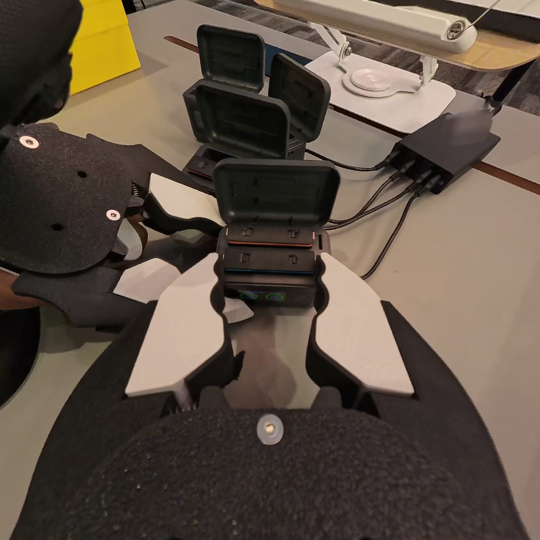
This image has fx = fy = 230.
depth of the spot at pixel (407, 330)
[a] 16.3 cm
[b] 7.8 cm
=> b
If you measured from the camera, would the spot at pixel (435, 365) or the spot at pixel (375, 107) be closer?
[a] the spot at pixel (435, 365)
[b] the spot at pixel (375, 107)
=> a
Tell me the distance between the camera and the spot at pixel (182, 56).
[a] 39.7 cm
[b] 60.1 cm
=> a
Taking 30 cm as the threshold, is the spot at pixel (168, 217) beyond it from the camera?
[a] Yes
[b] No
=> b
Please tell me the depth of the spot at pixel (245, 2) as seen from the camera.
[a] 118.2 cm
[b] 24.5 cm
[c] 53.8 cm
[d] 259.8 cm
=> d
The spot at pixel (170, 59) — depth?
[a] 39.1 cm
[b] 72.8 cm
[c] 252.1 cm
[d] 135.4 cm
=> a
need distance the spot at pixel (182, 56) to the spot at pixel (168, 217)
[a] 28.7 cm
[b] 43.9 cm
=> b
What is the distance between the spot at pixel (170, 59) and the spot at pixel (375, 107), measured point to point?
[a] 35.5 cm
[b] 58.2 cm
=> a
